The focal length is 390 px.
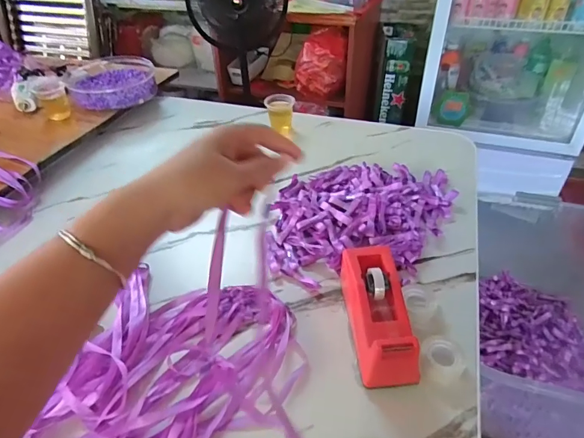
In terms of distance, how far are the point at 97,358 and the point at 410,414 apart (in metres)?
0.341

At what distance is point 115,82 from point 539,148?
62.57 inches

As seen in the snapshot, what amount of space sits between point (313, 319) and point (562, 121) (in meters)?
1.550

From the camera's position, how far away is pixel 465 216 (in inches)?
25.01

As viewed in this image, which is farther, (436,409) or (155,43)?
(155,43)

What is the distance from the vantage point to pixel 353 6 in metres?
1.509

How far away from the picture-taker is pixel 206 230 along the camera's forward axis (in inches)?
25.59

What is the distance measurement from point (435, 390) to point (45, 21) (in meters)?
2.626

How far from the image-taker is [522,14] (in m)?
1.380

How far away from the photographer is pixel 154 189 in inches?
10.03

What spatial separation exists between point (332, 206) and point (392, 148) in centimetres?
29.2

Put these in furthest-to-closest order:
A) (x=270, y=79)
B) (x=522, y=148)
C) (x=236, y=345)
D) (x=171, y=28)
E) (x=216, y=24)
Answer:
(x=171, y=28), (x=270, y=79), (x=522, y=148), (x=216, y=24), (x=236, y=345)

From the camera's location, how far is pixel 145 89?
3.087 ft

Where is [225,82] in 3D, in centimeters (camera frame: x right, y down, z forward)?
(-30.8, -62.9, 182.0)

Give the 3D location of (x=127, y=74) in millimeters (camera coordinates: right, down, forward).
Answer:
(-417, -367, 1002)

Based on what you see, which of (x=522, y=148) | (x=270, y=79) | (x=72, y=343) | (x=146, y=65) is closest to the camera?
(x=72, y=343)

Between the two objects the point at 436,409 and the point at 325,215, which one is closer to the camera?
the point at 436,409

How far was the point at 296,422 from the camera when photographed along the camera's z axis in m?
0.393

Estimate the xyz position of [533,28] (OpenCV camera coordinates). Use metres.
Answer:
(0.848, -0.669, 1.386)

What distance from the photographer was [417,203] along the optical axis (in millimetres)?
635

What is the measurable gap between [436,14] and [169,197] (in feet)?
4.805

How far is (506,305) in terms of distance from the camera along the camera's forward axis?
37.00 inches

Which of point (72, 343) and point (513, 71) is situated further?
point (513, 71)
